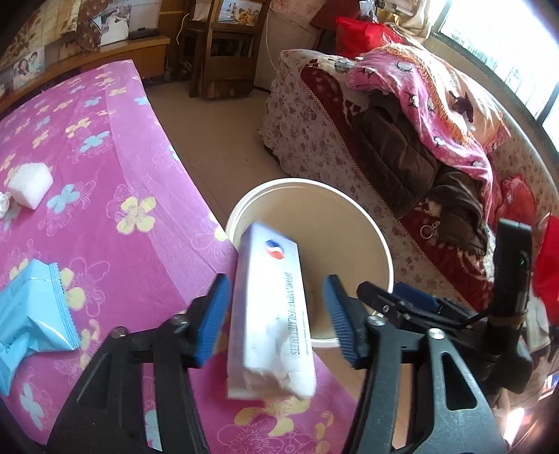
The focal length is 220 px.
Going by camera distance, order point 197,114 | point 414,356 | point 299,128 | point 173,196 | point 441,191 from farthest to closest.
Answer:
1. point 197,114
2. point 299,128
3. point 441,191
4. point 173,196
5. point 414,356

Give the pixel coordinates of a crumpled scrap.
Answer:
(4, 204)

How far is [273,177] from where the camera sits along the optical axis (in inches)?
34.78

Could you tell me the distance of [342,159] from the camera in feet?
1.976

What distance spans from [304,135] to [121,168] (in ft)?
2.137

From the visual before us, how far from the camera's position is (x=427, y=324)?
0.336 ft

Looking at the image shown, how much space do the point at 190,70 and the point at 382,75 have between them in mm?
1388

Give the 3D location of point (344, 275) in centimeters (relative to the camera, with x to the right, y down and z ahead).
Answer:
(14.2, 9.8, 42.3)

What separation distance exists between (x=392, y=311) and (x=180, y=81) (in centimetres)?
180.3

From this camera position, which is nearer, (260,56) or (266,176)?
(266,176)

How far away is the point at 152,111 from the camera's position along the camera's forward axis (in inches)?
9.49

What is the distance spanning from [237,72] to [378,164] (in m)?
1.119

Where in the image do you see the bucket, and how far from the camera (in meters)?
(380, 251), 0.336 meters

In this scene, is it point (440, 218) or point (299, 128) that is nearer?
point (440, 218)

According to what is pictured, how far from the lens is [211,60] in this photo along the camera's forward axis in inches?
35.46

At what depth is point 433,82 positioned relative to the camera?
14.89 inches

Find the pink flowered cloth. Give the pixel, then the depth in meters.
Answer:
[115, 167], 0.169 meters

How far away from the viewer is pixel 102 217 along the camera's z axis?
0.140 meters

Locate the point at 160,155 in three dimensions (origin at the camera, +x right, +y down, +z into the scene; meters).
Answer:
(-0.123, -0.077, 0.195)

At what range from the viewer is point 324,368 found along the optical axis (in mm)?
132
